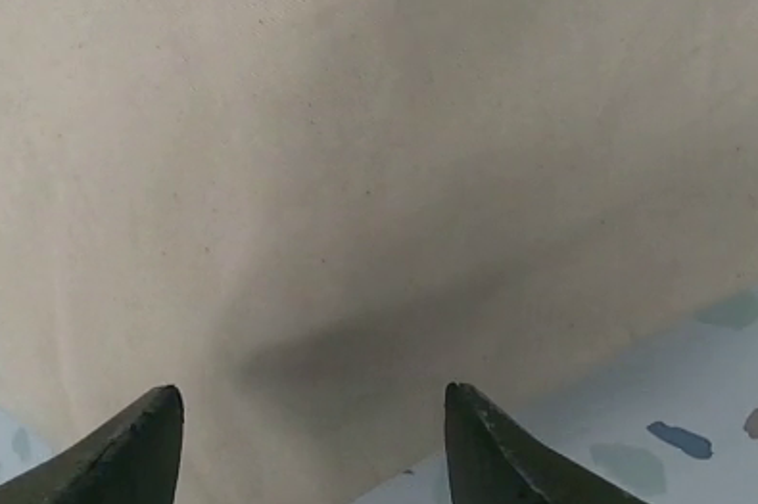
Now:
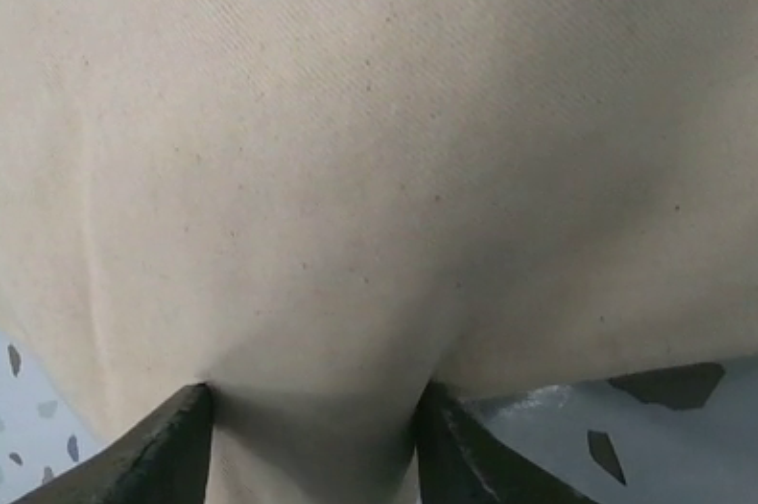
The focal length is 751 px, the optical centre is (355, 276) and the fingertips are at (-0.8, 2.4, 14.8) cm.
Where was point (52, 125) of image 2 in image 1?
[29, 190]
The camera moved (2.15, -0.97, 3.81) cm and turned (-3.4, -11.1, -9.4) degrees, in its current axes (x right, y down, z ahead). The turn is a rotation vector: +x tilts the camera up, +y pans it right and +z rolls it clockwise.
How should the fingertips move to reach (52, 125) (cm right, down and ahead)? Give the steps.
Same point in image 1: (29, 190)
Lens distortion: small
Without the rotation = (29, 190) rotated by (3.4, 11.1, 9.4) degrees = (208, 113)
Shift in x = 208 − 52 = 156 px
Pixels from centre = 208 − 355 = -147 px
Depth = (focal length × move right − pixels from centre × move ahead) ÷ shift = (751 × 2.15 − (-147) × 3.81) ÷ 156 = (1614.65 − (-560.07)) ÷ 156 = 2174.72 ÷ 156 = 13.9 cm
Right of the camera = (x − centre x) × depth ÷ focal length = (52 − 355) × 13.9 ÷ 751 = -5.6 cm
Down from the camera = (y − centre y) × depth ÷ focal length = (125 − 276) × 13.9 ÷ 751 = -2.8 cm
Offset = (right, down, depth) − fingertips = (-5.6, -2.8, 13.9) − (-0.8, 2.4, 14.8) = (-4.8, -5.2, -0.9) cm
Between the fingers? no
